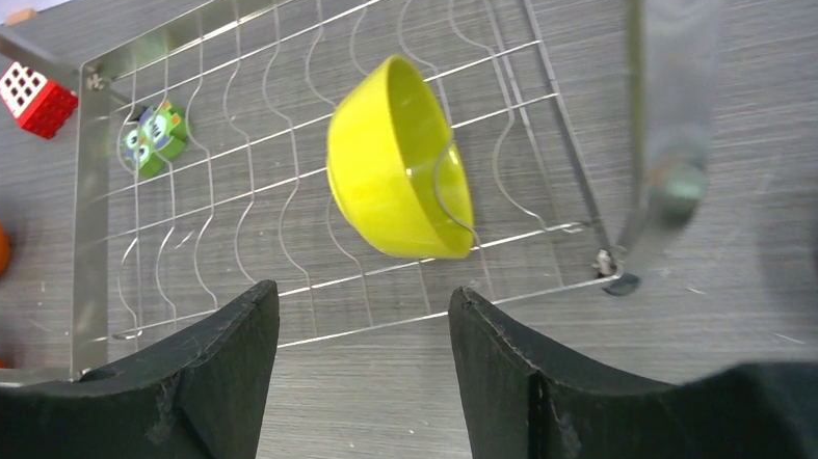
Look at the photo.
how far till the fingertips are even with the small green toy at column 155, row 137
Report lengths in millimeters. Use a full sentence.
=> The approach-axis offset between the TCP and the small green toy at column 155, row 137 is 272 mm.
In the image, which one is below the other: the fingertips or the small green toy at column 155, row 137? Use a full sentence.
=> In the image, the fingertips are below the small green toy at column 155, row 137.
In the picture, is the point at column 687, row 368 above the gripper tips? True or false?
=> False.
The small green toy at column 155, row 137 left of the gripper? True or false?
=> true
